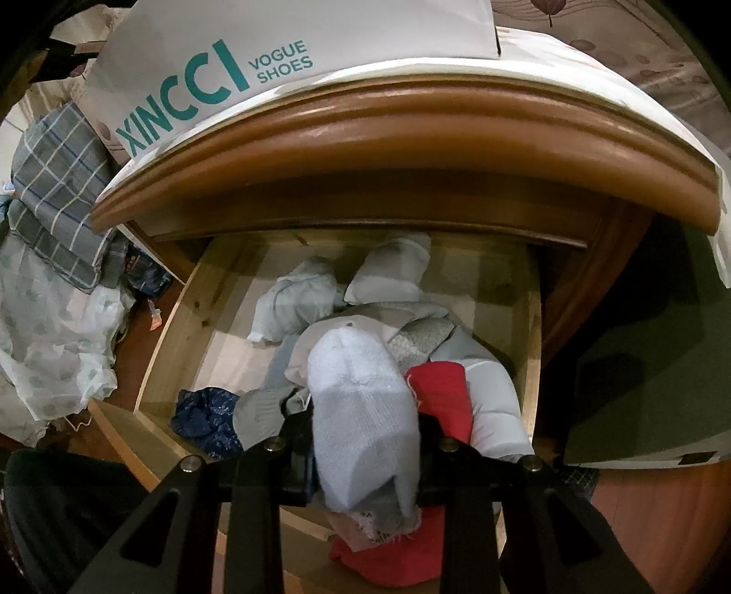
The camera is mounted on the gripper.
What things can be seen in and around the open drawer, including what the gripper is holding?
There are white, grey, red and dark blue fabric items in or over the drawer, and a pale knitted item held by the black gripper.
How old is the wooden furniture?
Can't tell from the photo.
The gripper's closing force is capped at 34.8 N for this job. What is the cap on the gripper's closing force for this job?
34.8 N
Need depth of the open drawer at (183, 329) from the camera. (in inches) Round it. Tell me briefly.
Close to 11 inches.
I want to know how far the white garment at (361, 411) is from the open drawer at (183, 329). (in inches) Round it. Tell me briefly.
Approximately 12 inches.
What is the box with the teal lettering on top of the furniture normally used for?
It is normally used to hold a pair of shoes.
